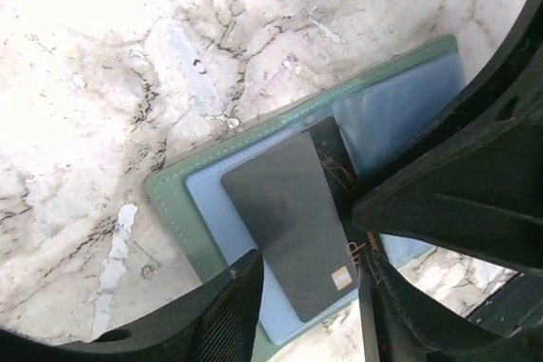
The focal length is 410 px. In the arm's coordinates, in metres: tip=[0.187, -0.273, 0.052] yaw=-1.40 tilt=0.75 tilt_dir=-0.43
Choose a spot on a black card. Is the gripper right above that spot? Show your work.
Black card: at (277, 187)
Spot straight below the gripper: (274, 228)
Gap right in the picture ≈ 0.002 m
Gap up in the picture ≈ 0.018 m
Picture right, in the arm's axes = (cos(yaw), sin(yaw)) = (cos(-1.40), sin(-1.40)) = (0.170, -0.985)
Picture up, in the arm's axes = (-sin(yaw), cos(yaw)) = (0.985, 0.170)
Move = gap right * picture right + gap up * picture up = 0.002 * (0.170, -0.985) + 0.018 * (0.985, 0.170) = (0.018, 0.001) m
New position = tip + move = (0.187, -0.273) + (0.018, 0.001) = (0.205, -0.272) m
Length of the move = sqrt(0.018^2 + 0.001^2) = 0.018 m
Lined up (within 0.02 m)? 0.018 < 0.02, so yes
